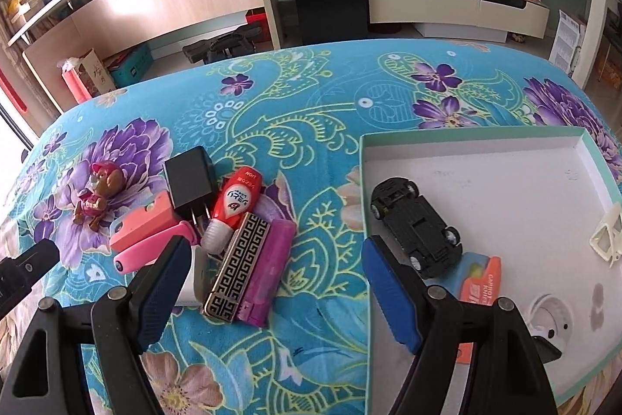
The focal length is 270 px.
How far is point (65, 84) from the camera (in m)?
1.072
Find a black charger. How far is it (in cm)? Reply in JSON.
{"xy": [189, 181], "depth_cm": 21.1}
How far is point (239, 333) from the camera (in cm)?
15.1
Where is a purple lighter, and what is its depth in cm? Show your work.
Pixel: (271, 261)
Opposite edges: (255, 267), (282, 276)
Span in pixels = sqrt((282 - 255)^2 + (276 - 267)^2) = 28 px
True span ≈ 1.9 cm
Depth = focal length * true span / span in pixels = 270 * 1.9 / 28 = 18.3 cm
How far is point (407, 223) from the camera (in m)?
0.149
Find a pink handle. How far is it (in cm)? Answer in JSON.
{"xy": [145, 252], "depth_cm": 16.1}
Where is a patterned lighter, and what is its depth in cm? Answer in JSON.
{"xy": [234, 266], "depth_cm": 16.8}
